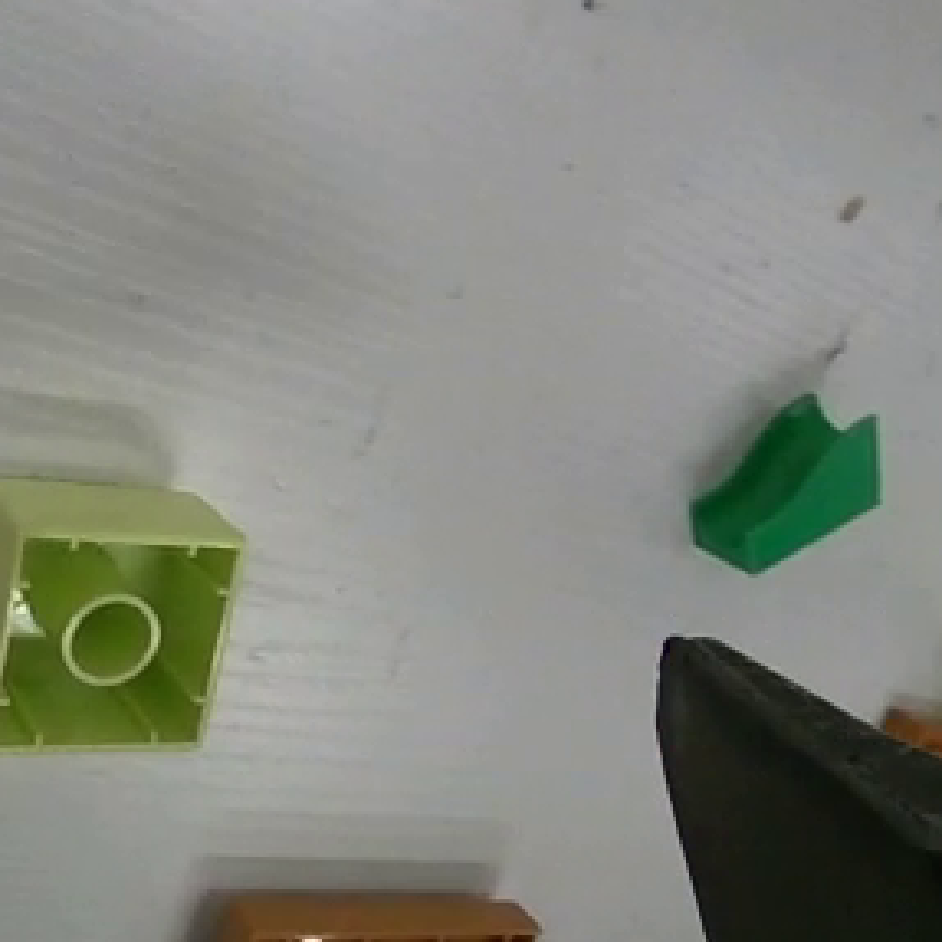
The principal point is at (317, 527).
**Question:** how far is the small dark green slope from the camera along each axis (x right, y down, z forward)? give three numbers in centimeters.
**Answer:** 8.4, -0.8, 23.1

